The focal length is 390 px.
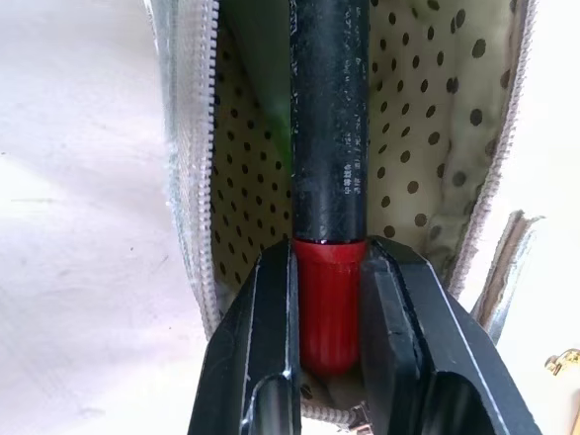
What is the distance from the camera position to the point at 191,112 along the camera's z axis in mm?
73

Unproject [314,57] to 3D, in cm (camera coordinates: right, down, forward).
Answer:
(0.5, -3.4, 8.2)

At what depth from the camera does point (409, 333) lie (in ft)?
0.207

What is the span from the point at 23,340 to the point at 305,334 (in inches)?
5.00

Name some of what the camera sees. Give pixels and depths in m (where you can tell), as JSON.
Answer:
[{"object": "red marker", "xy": [330, 165], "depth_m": 0.084}, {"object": "green marker", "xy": [277, 115]}]

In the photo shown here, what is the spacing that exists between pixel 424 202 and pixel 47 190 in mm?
134

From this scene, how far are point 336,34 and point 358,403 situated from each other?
79mm

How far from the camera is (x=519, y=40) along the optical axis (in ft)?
0.233

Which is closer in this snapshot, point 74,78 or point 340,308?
point 340,308

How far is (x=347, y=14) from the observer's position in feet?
0.263

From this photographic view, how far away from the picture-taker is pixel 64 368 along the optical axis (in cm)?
16.0

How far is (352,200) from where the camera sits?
0.279ft

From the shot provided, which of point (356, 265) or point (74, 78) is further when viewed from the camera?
point (74, 78)

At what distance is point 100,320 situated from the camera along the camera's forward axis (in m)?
0.163

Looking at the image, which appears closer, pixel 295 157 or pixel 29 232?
pixel 295 157

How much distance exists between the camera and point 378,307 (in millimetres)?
69

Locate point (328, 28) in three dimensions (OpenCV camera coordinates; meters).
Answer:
(0.008, -0.039, 0.080)

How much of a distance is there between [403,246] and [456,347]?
0.028m
